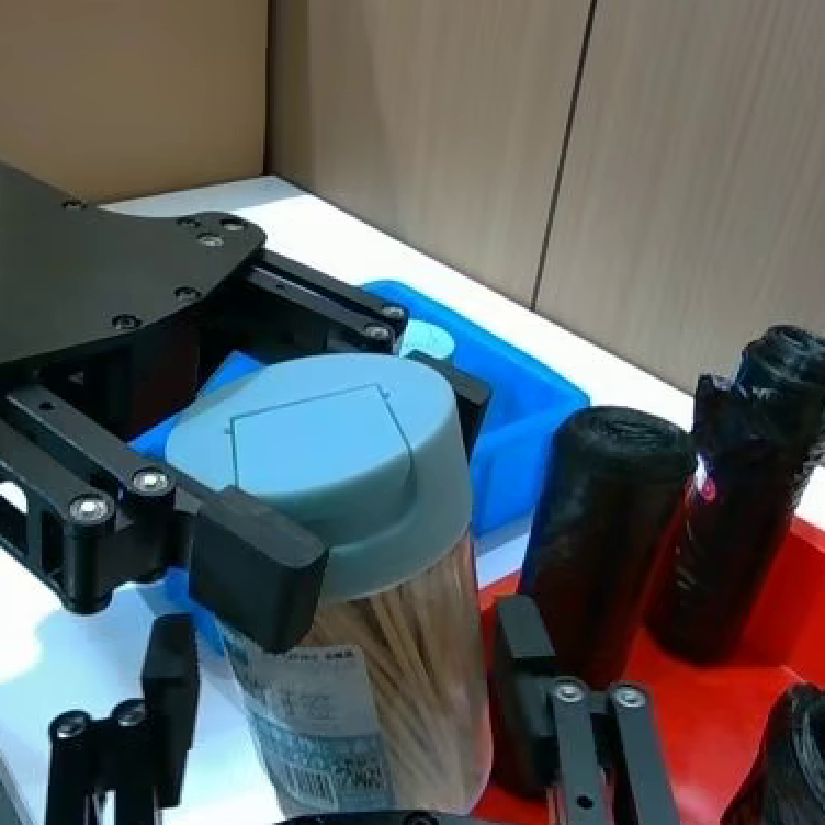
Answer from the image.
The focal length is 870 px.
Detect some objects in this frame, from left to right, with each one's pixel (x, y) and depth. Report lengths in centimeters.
blue plastic tray: [529, 400], 49.5 cm
black plastic bag roll: [615, 479], 26.3 cm

